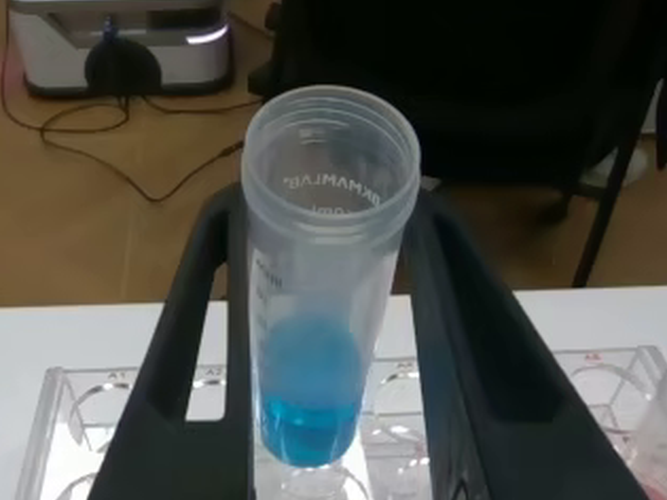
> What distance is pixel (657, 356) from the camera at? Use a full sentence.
Pixel (657, 356) is at a depth of 345 mm.
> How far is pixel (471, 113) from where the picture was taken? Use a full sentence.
The distance between the lens and pixel (471, 113) is 950 mm.
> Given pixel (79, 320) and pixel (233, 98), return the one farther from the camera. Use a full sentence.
Comparing pixel (233, 98) and pixel (79, 320), the more distant object is pixel (233, 98).
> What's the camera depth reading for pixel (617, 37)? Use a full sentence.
The camera sees pixel (617, 37) at a depth of 828 mm.
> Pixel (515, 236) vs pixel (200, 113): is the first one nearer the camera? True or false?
True.
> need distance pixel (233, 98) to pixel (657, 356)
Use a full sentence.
The Euclidean distance from pixel (233, 98) to pixel (657, 356) measures 1634 mm.
